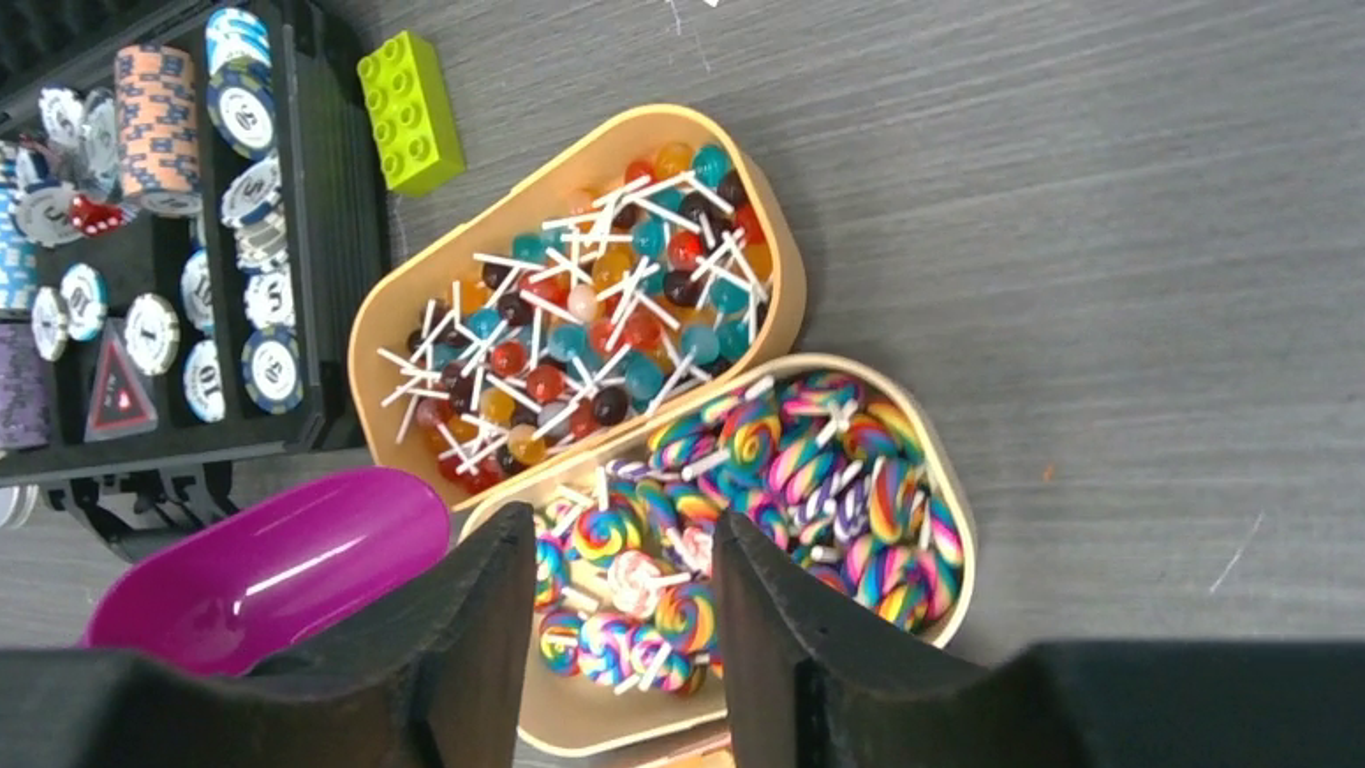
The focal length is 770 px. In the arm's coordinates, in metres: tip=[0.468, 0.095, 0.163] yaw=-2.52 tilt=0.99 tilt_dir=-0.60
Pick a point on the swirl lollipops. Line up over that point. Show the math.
Swirl lollipops: at (782, 511)
Going straight down, the gripper lands at: (783, 496)
Offset right in the image ≈ -0.003 m
Offset up in the image ≈ -0.005 m
Image right, in the arm's axes = (cos(yaw), sin(yaw)) = (cos(-2.52), sin(-2.52)) = (-0.813, -0.582)
Image up, in the arm's axes = (-sin(yaw), cos(yaw)) = (0.582, -0.813)
Move = offset right × image right + offset up × image up = -0.003 × (-0.813, -0.582) + (-0.005) × (0.582, -0.813) = (0.000, 0.006) m
Target = tip + move = (0.468, 0.095) + (0.000, 0.006) = (0.468, 0.101) m
Length of the move = √(0.000² + 0.006²) = 0.006 m
Already lined up (within 0.02 m)? 0.006 < 0.02, so yes
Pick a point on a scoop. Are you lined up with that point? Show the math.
Scoop: at (270, 571)
Going straight down, the gripper lands at: (783, 496)
Offset right in the image ≈ -0.167 m
Offset up in the image ≈ -0.027 m
Image right, in the arm's axes = (cos(yaw), sin(yaw)) = (cos(-2.52), sin(-2.52)) = (-0.813, -0.582)
Image up, in the arm's axes = (-sin(yaw), cos(yaw)) = (0.582, -0.813)
Move = offset right × image right + offset up × image up = -0.167 × (-0.813, -0.582) + (-0.027) × (0.582, -0.813) = (0.120, 0.119) m
Target = tip + move = (0.468, 0.095) + (0.120, 0.119) = (0.588, 0.214) m
Length of the move = √(0.120² + 0.119²) = 0.169 m
Lined up (within 0.02 m)? 0.169 ≥ 0.02, so no
